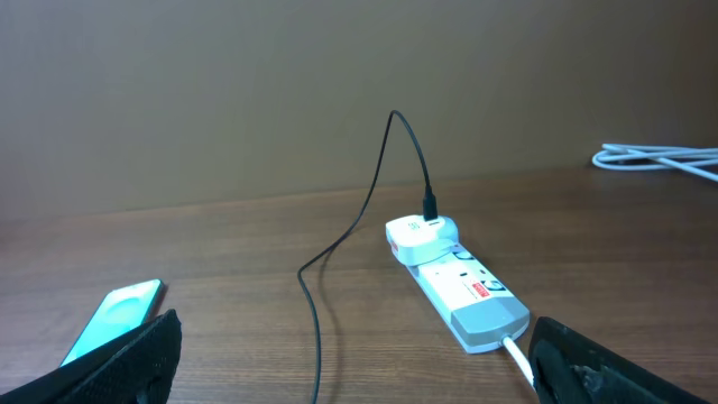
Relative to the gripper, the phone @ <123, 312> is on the left.
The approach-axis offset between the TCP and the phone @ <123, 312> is 0.24 metres.
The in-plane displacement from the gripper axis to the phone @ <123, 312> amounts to 0.26 metres left and 0.21 metres down.
